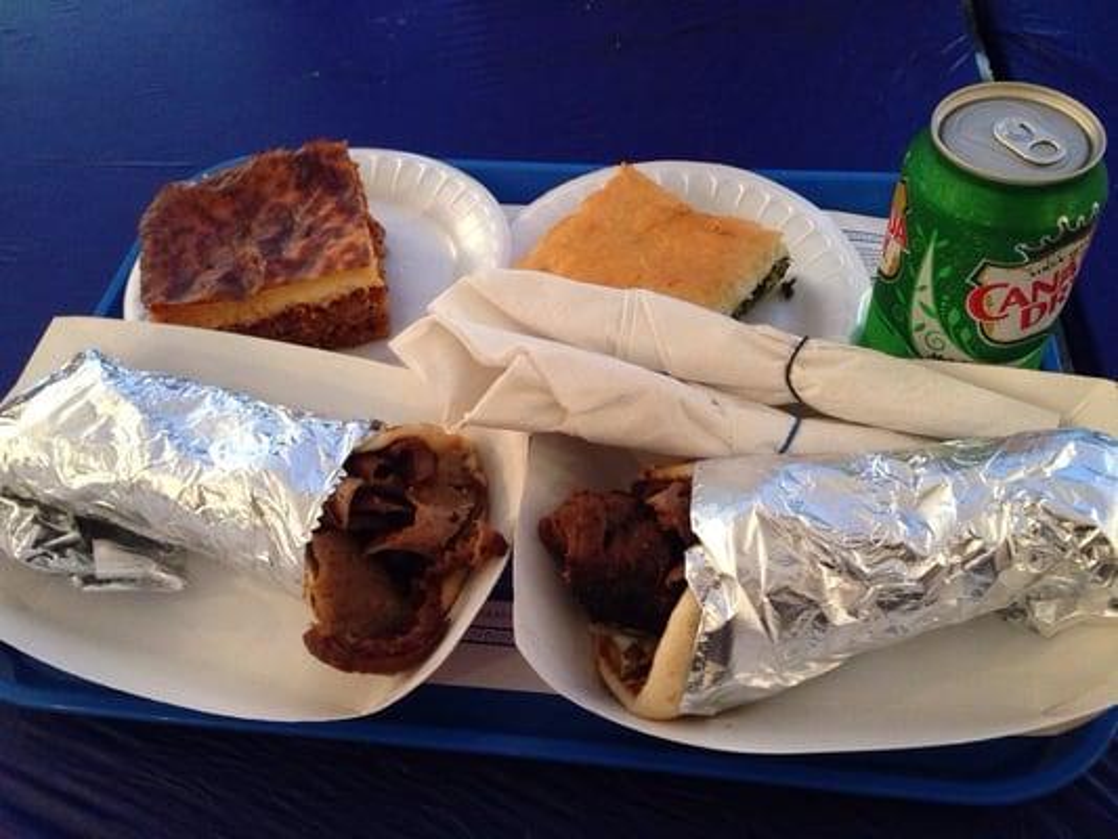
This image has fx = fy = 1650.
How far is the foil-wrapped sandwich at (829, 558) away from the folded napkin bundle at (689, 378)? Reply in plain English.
9.4 centimetres
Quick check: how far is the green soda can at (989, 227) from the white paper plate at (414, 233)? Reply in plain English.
That's roughly 26.3 centimetres.
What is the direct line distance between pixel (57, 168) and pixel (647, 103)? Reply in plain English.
Estimated: 27.6 centimetres.
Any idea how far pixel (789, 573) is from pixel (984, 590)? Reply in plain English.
6.2 centimetres
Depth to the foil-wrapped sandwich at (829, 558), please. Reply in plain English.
It's about 49.3 centimetres away.
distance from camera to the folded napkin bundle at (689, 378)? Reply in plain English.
It's 55.9 centimetres away.
